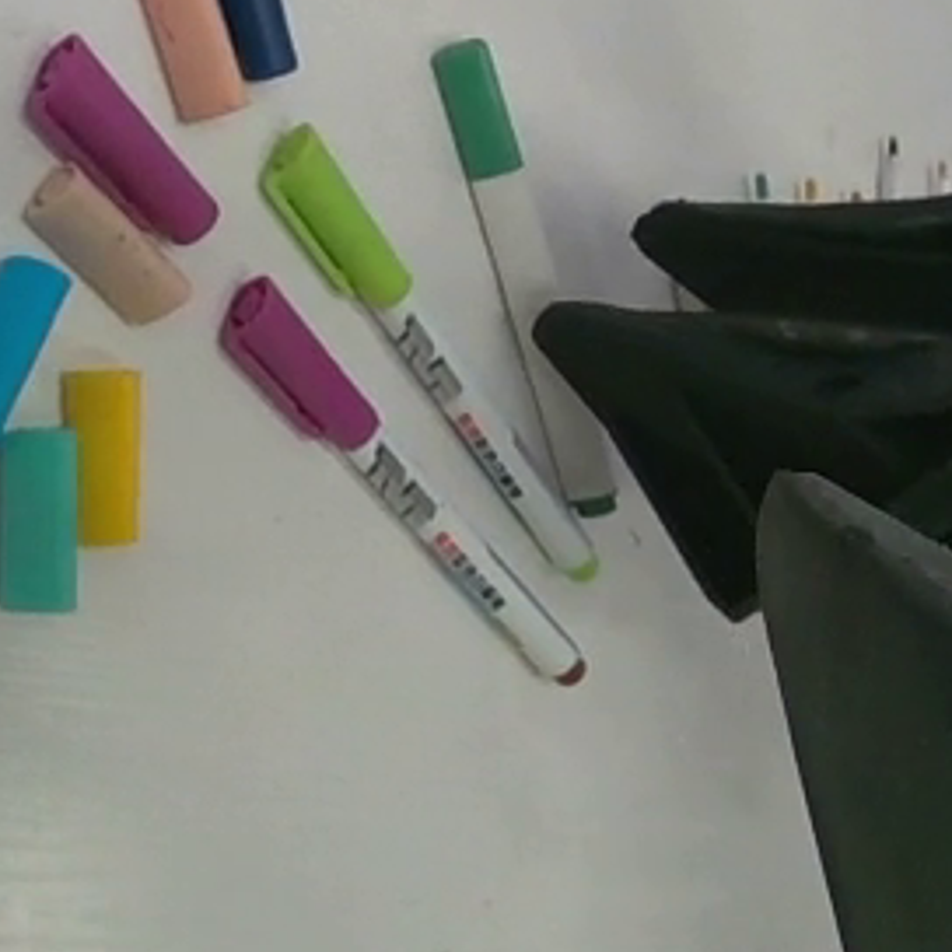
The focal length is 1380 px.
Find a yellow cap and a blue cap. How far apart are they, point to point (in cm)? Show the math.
Yellow cap: at (99, 400), depth ~ 23.2 cm
Blue cap: at (8, 327), depth ~ 21.9 cm
Difference across the image ~ 1.7 cm
Depth difference = 23.2 - 21.9 = 1.3 cm
Distance = sqrt(difference across the image**2 + depth difference**2) = sqrt(1.7**2 + 1.3**2) = 2.1 cm
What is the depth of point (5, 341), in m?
0.218
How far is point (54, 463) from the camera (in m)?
0.224
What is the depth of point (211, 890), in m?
0.260
